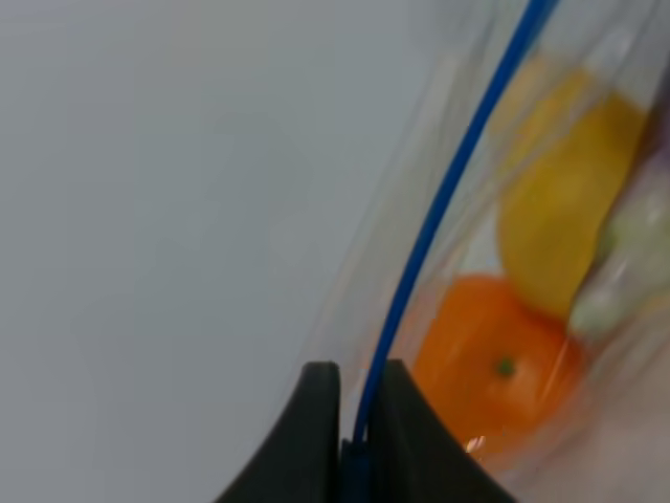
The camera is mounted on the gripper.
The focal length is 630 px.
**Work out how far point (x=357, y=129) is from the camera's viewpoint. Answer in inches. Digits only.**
14.4

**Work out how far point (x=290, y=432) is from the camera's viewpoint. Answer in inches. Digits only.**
3.7

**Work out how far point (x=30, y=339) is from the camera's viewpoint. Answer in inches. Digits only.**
13.4

